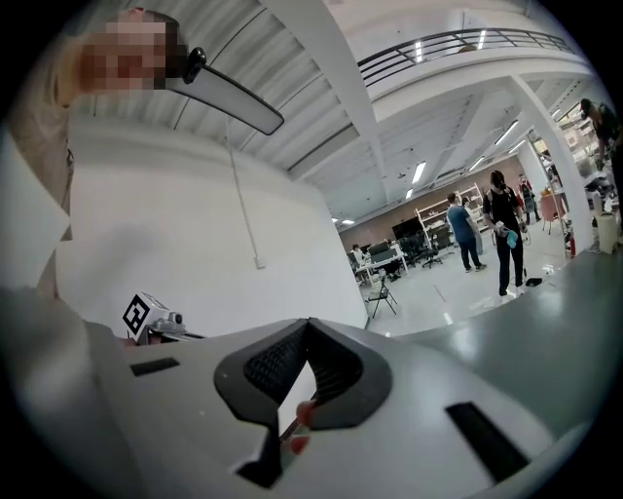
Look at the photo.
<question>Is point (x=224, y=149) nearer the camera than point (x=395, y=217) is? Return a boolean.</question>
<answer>true</answer>
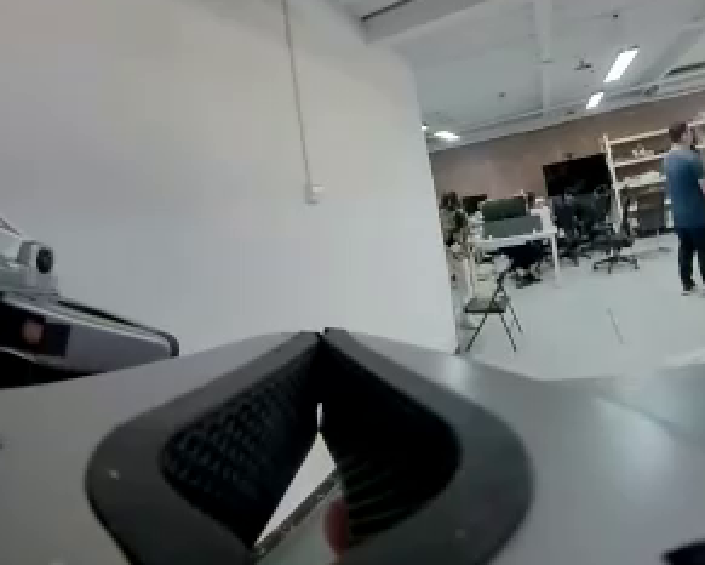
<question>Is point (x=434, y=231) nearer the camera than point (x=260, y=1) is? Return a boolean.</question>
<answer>false</answer>
